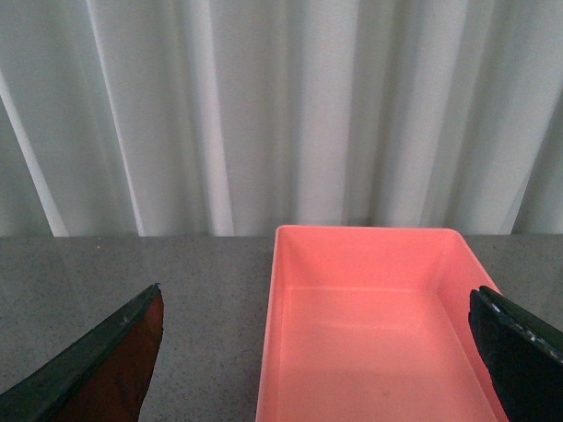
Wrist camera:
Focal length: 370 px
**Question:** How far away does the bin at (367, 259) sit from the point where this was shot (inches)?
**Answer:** about 20.6 inches

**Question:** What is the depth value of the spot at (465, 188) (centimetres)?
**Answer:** about 66.1 centimetres

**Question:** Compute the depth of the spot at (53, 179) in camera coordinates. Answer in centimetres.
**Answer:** about 61.7 centimetres

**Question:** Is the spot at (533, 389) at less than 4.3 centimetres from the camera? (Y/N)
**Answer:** N

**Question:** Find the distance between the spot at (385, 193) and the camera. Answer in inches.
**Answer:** about 25.8 inches

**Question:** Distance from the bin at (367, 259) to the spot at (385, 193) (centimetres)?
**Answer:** about 17.8 centimetres

